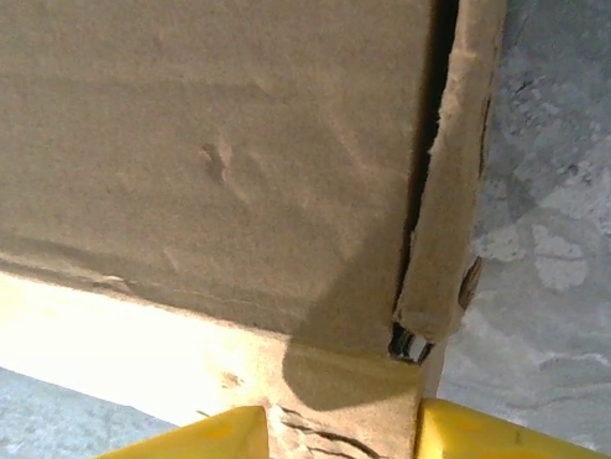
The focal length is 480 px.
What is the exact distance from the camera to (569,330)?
0.113m

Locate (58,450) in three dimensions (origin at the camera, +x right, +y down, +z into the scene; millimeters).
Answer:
(-98, 88, 194)

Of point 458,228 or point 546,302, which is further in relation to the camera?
point 546,302

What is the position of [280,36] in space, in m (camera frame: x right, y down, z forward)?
(-0.004, -0.032, 0.081)

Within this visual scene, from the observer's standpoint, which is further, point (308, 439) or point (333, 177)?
point (308, 439)

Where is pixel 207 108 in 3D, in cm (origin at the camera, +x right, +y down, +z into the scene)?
(-1.8, -2.2, 8.9)

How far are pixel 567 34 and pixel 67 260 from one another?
12.2 cm

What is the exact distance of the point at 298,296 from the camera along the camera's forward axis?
0.284ft

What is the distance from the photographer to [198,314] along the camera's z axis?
97 mm

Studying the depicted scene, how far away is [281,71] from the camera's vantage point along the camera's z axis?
82 mm

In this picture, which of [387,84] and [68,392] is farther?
[68,392]

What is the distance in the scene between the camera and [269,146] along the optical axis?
0.085m

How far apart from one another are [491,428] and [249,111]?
6.6 cm

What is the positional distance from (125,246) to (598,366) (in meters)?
0.113

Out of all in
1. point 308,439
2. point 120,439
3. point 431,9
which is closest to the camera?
point 431,9

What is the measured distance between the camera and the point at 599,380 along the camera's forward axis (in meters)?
0.112

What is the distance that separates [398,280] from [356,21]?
0.041 m

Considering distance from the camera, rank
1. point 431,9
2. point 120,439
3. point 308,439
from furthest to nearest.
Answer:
point 120,439, point 308,439, point 431,9

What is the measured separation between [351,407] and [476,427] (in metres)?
0.024

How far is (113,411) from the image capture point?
179 millimetres

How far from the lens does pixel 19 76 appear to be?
0.109 metres

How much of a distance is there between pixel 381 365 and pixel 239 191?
4.0 cm

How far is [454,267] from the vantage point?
7.6 centimetres
